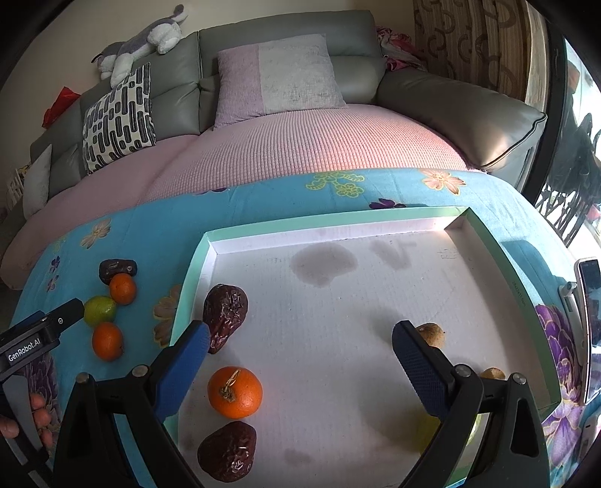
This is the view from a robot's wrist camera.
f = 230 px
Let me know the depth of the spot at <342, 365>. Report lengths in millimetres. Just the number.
150
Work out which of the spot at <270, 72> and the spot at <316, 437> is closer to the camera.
spot at <316, 437>
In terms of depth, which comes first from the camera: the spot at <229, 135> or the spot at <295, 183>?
spot at <295, 183>
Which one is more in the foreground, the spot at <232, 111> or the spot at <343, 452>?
spot at <343, 452>
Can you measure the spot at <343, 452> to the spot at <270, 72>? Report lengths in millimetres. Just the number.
821
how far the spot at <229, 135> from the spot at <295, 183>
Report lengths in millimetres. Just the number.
334
